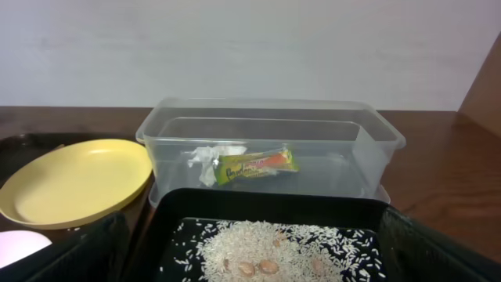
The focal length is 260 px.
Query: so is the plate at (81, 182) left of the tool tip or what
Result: yes
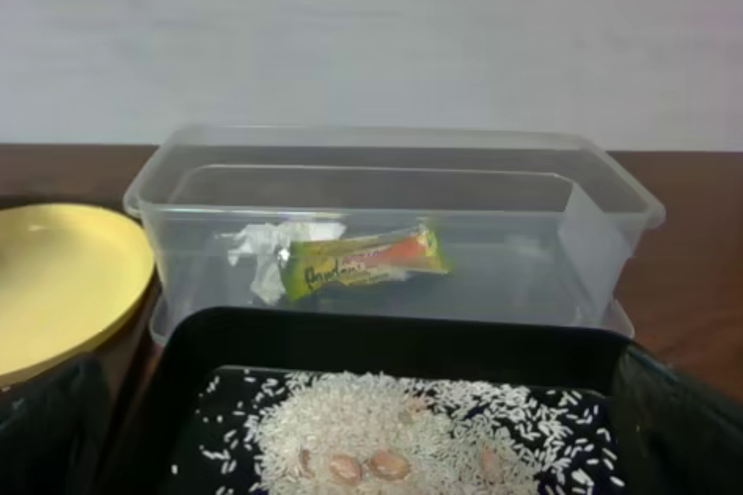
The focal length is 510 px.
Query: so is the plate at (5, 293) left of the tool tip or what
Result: yes
